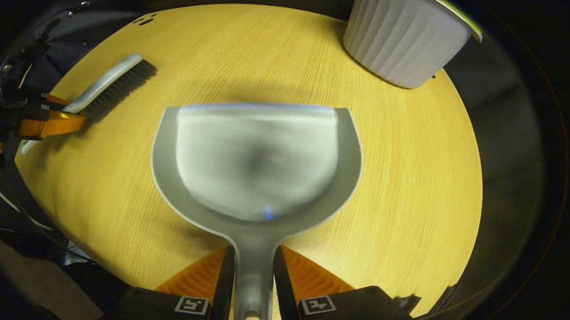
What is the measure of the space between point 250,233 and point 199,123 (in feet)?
0.450

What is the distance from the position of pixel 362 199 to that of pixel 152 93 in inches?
13.62

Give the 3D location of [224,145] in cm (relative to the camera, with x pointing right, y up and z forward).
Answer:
(-6.2, 1.7, 18.8)

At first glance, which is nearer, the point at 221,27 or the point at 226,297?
the point at 226,297

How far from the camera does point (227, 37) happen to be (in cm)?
30.2

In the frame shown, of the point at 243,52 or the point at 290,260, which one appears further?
the point at 243,52

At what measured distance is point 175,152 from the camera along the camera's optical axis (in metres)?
0.176

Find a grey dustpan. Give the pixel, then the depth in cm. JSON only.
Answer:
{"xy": [255, 163], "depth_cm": 18.9}

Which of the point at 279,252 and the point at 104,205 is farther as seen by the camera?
the point at 104,205

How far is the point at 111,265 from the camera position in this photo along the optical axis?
0.132 meters

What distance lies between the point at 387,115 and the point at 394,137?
4.4cm

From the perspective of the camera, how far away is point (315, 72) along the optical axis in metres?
0.282

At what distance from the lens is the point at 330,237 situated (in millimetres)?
191

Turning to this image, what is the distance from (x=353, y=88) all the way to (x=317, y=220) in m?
0.243

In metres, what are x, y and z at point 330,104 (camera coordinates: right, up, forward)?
(0.066, 0.088, 0.258)

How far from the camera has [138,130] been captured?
209mm

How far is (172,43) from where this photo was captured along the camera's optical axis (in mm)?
289

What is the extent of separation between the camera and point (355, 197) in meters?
0.212

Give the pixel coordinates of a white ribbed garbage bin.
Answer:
(402, 32)
